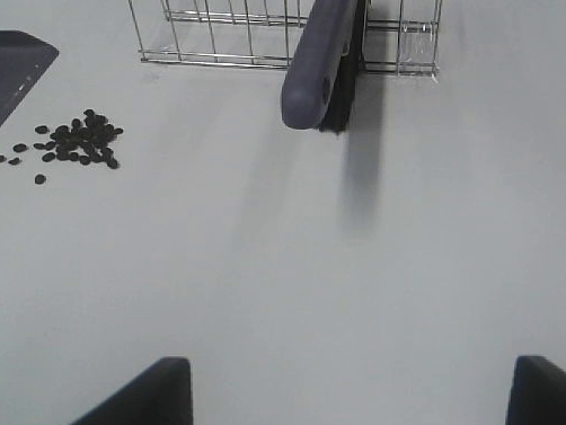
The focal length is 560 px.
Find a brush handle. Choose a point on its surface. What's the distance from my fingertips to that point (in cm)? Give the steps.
Where the fingertips would meet: pixel (351, 396), depth ≈ 12.0 cm
Brush handle: pixel (308, 86), depth ≈ 33.8 cm
Forward = object depth - fingertip depth = 33.8 - 12.0 = 21.8 cm
Right of the fingertips ≈ -2.5 cm
Down from the fingertips ≈ -12.9 cm
Straight-line distance = sqrt(forward^2 + right^2 + down^2) = sqrt(21.8^2 + (-2.5)^2 + (-12.9)^2) = 25.5 cm
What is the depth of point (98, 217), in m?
0.440
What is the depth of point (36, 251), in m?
0.418
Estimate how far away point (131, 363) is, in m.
0.365
